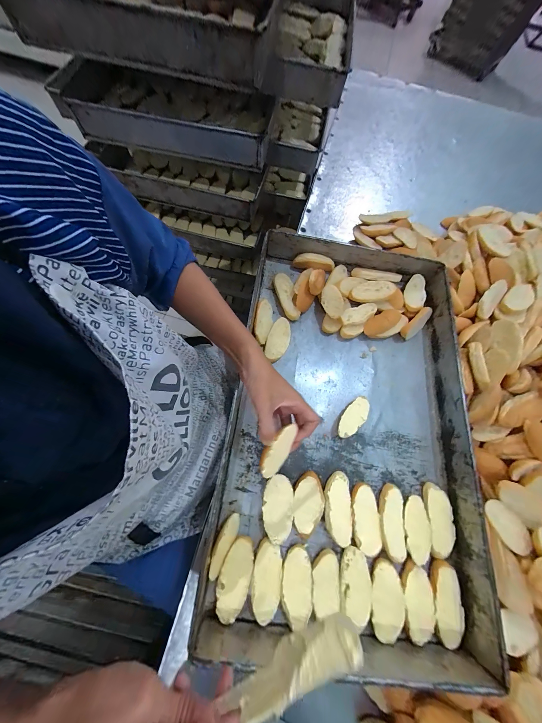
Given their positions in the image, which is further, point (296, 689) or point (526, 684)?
point (526, 684)

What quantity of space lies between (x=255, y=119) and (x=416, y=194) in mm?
424

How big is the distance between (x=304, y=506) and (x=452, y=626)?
23.8cm

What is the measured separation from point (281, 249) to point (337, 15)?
1.937 feet

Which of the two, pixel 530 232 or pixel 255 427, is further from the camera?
pixel 530 232

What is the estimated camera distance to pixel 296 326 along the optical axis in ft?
1.551

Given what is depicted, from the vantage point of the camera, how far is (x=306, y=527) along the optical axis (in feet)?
1.134

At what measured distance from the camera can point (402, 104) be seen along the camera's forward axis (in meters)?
0.725

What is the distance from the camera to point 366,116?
713 mm

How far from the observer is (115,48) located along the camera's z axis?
326 mm

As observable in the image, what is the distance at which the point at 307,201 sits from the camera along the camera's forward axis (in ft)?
1.965

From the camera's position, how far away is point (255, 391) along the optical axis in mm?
321

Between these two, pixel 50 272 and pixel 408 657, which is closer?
pixel 50 272

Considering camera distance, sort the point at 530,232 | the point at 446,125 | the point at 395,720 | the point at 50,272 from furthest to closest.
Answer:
the point at 446,125, the point at 530,232, the point at 395,720, the point at 50,272

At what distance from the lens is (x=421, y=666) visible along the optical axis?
283mm

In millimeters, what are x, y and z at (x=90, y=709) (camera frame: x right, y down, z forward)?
(-125, 240, 166)

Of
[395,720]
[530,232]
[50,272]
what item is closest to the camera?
[50,272]

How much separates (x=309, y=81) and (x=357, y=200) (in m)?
0.255

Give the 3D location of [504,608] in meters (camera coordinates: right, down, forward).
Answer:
(0.309, 0.327, 0.318)

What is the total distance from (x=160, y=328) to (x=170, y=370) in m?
0.041

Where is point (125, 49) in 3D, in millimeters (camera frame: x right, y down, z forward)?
(-196, -420, 324)

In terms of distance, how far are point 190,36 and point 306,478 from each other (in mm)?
624

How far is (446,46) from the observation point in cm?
159.5
